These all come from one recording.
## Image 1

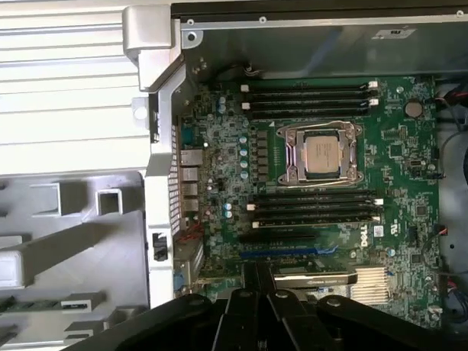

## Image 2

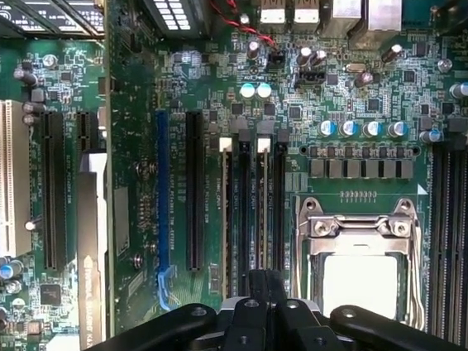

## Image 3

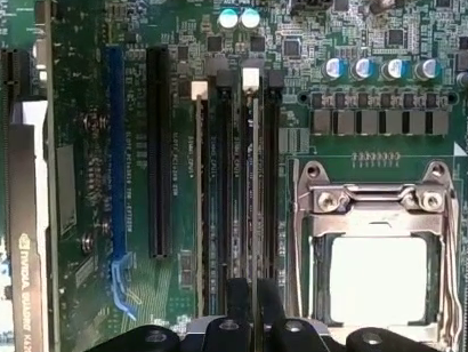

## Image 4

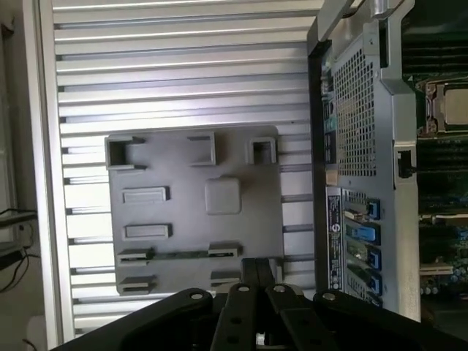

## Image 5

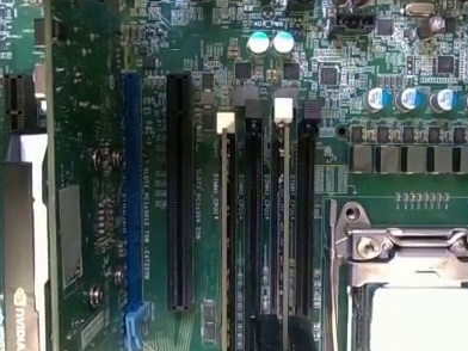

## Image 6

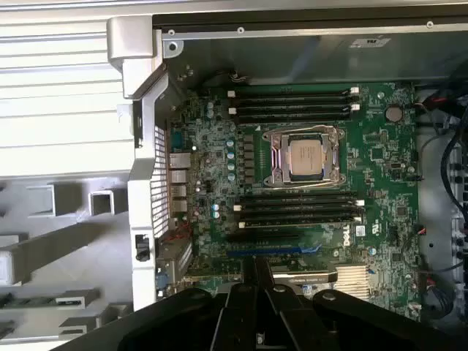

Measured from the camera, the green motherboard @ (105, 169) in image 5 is 0.153 m away.
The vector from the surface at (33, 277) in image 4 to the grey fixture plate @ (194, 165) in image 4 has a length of 1.348 m.
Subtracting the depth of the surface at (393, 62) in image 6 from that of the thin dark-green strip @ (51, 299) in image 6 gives 0.077 m.
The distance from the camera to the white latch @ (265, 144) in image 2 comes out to 0.174 m.
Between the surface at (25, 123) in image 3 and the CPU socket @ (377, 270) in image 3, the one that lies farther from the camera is the CPU socket @ (377, 270) in image 3.
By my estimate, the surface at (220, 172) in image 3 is 0.195 m from the camera.
